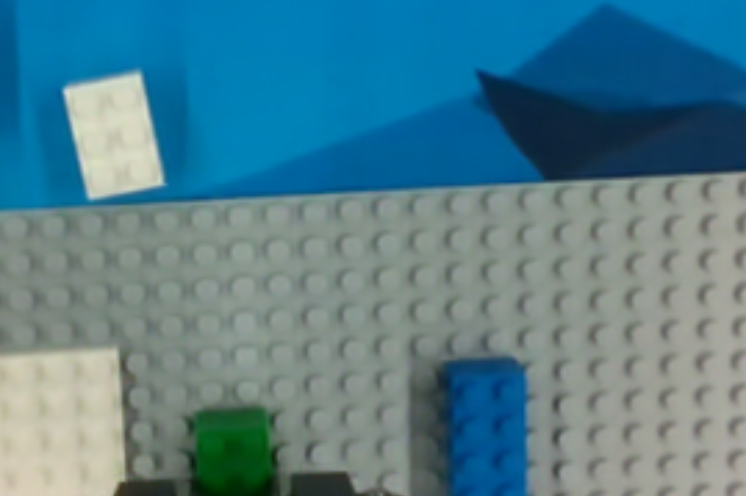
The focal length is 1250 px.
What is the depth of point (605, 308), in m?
0.275
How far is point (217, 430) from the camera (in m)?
0.269
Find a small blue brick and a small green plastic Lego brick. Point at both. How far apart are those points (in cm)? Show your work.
Small blue brick: pixel (486, 381), depth ≈ 27.0 cm
Small green plastic Lego brick: pixel (231, 430), depth ≈ 26.9 cm
Gap across the image ≈ 5.6 cm
Depth gap = 27.0 − 26.9 = 0.1 cm
Distance = √(gap across the image² + depth gap²) = √(5.6² + 0.1²) = 5.6 cm
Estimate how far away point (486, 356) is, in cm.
28.0
